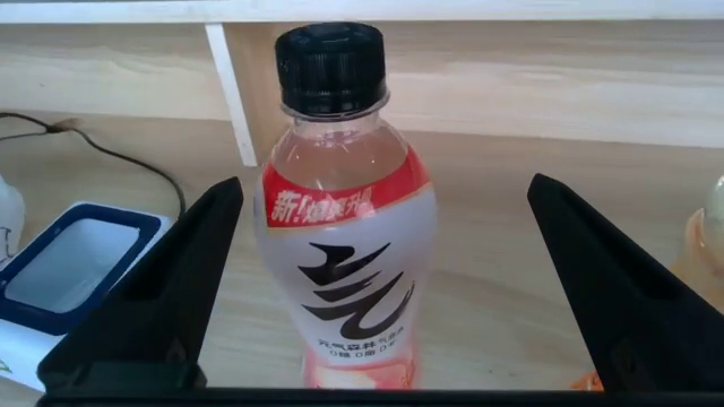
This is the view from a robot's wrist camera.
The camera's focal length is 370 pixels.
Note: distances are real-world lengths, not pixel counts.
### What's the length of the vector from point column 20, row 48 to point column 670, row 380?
Around 694 mm

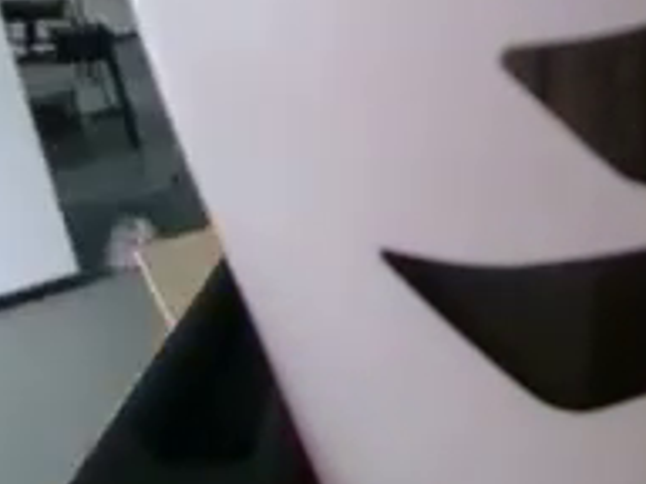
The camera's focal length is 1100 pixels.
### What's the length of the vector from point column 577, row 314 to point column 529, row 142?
Around 11 mm

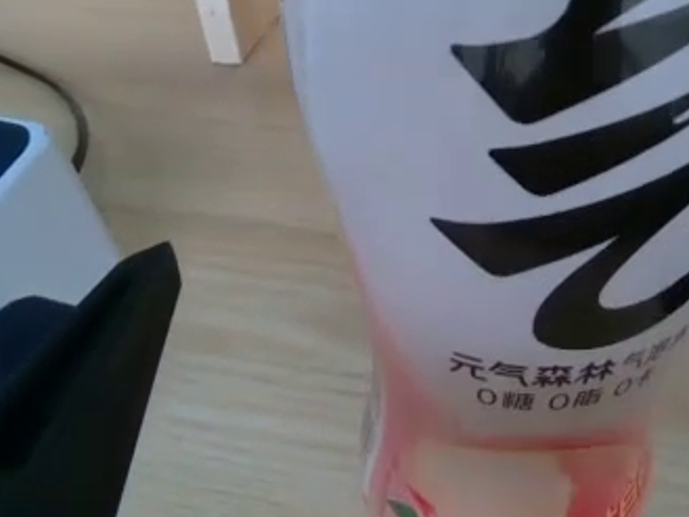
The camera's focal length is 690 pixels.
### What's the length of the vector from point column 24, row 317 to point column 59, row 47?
Around 218 mm

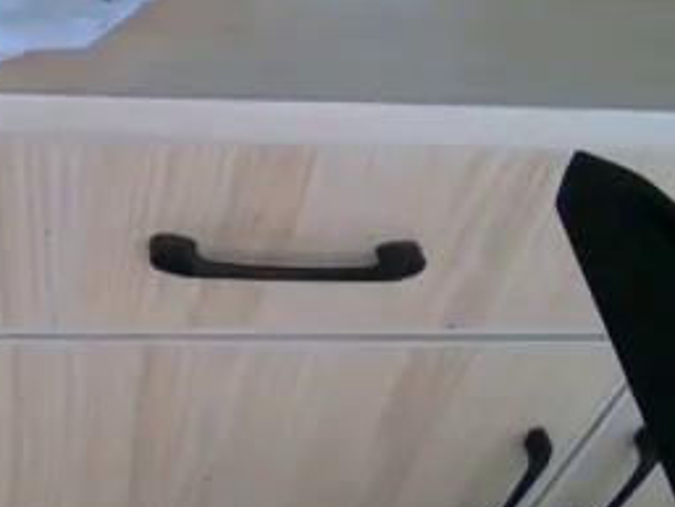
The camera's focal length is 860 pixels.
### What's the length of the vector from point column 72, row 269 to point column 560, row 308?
Around 262 mm

